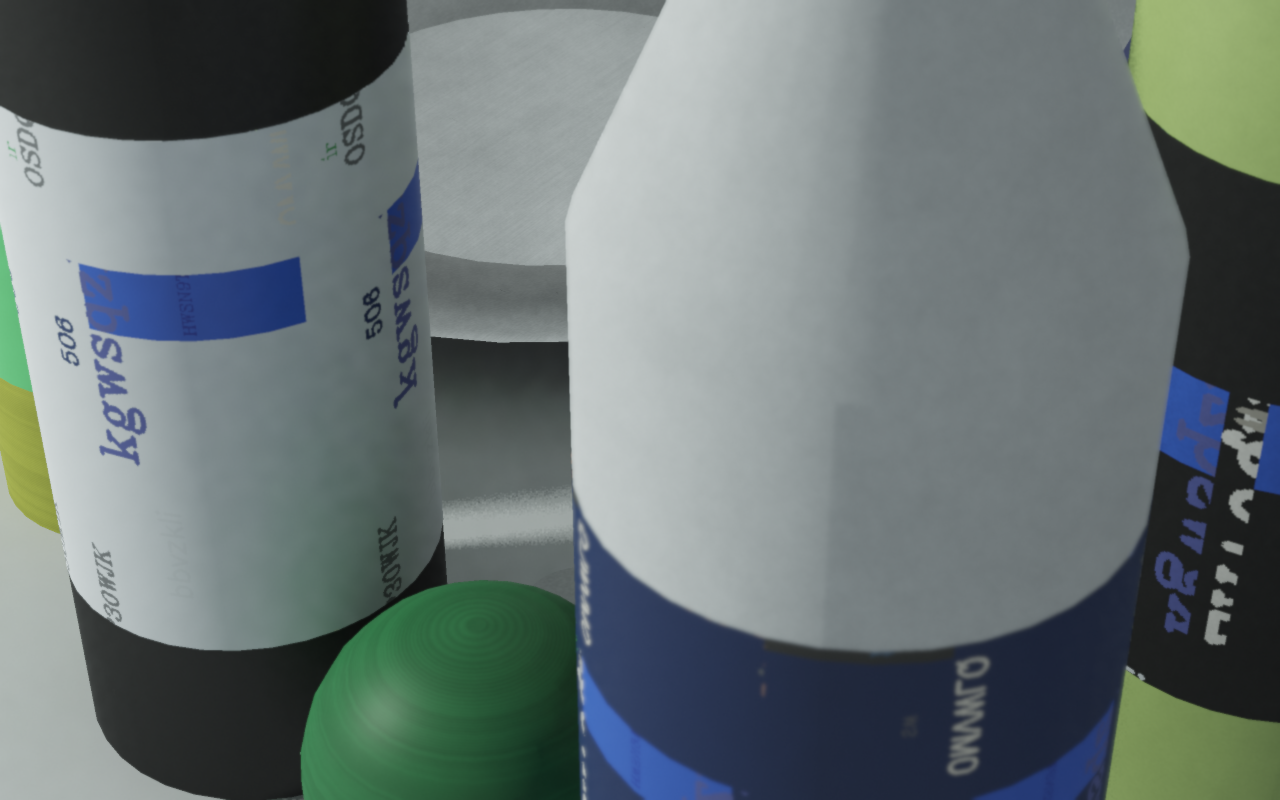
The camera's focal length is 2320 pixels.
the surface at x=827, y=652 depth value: 276 millimetres
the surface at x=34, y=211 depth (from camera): 395 millimetres
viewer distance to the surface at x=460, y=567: 523 millimetres
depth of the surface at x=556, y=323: 575 millimetres
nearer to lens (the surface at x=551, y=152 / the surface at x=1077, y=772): the surface at x=1077, y=772
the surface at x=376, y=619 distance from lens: 420 millimetres
